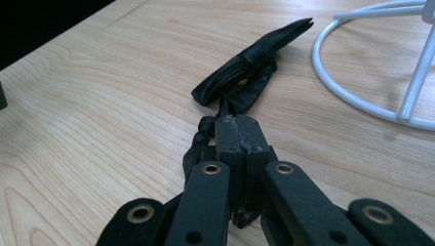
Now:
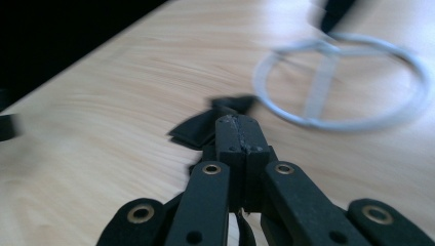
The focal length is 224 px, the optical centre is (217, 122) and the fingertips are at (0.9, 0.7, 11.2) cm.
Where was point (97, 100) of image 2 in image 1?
[105, 68]
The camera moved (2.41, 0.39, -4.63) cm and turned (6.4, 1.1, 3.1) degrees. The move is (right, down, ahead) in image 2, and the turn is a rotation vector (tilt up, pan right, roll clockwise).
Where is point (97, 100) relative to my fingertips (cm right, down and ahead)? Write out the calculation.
In image 1: (105, 68)
Lens distortion: small
With the camera's turn undone = (105, 68) rotated by (-6.4, -1.1, -3.1) degrees = (100, 100)
Shift in x = 100 - 97 = 3 px, too small to triangulate
Depth ≈ 28.7 cm
Right of the camera = (x - centre x) · depth / focal length = (97 - 217) · 28.7 / 224 = -15.4 cm
Down from the camera = (y - centre y) · depth / focal length = (100 - 122) · 28.7 / 224 = -2.8 cm
From the fingertips = (right, down, depth) - fingertips = (-15.4, -2.8, 28.7) - (0.9, 0.7, 11.2) = (-16.3, -3.5, 17.5) cm
Between the fingers? no
